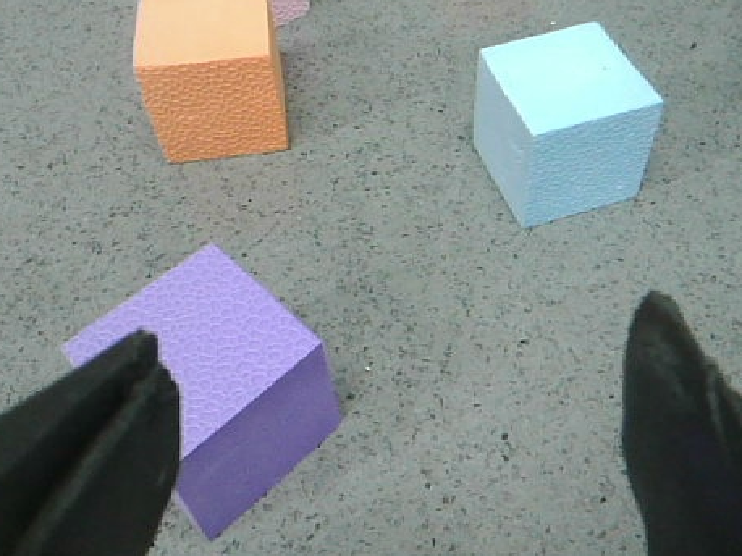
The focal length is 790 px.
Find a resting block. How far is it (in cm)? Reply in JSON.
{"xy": [566, 112], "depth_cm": 32.2}
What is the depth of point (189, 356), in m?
0.251
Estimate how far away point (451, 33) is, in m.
0.452
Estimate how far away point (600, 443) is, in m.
0.292
